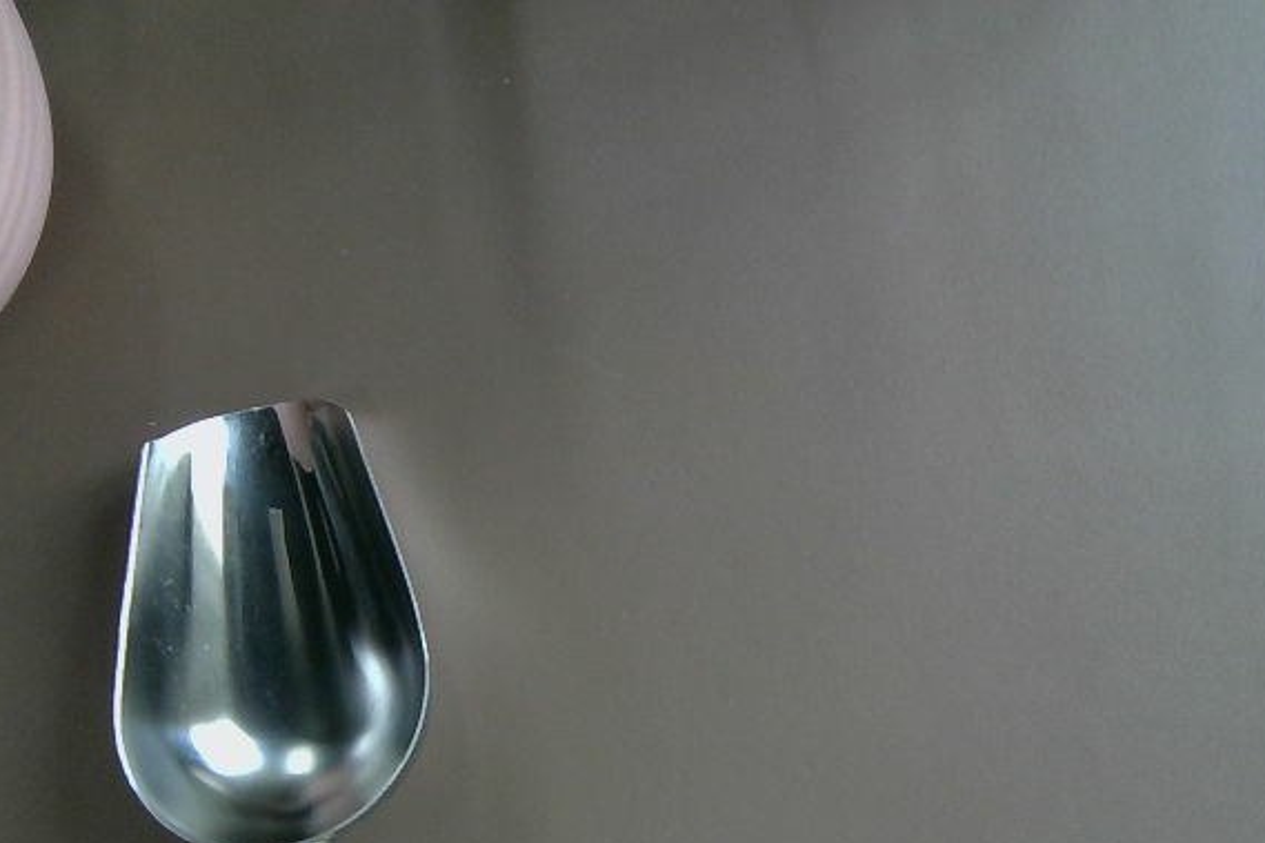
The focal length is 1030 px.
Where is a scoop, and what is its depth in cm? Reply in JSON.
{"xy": [272, 670], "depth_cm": 32.6}
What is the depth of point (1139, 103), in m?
0.366
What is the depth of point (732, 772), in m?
0.355
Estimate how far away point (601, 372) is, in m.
0.360
